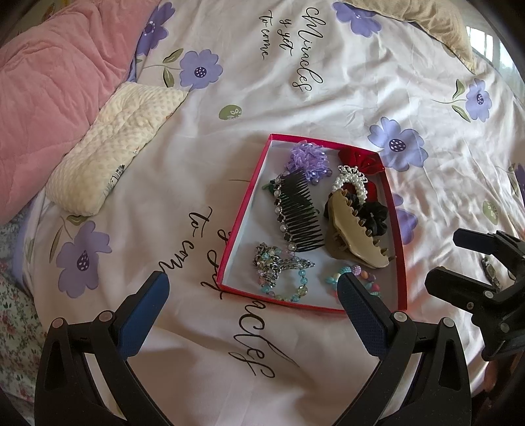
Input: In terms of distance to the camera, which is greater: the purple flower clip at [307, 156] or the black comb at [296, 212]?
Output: The purple flower clip, it's more distant.
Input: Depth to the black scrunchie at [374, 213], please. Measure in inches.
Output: Somewhere near 9.3 inches.
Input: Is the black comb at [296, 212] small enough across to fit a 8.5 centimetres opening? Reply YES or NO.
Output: YES.
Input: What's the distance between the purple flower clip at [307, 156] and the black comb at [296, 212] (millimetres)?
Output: That's roughly 113 millimetres.
